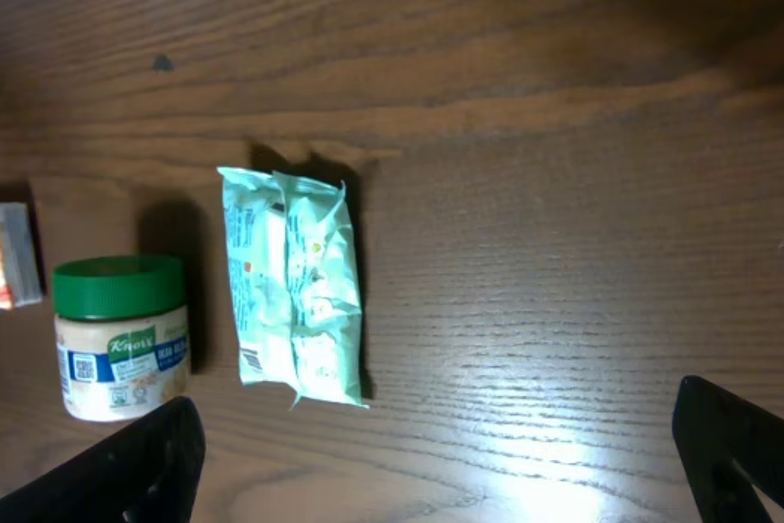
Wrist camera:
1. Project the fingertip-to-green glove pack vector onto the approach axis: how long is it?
roughly 5.9 inches
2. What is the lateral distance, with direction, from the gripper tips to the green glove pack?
left: 2.7 inches
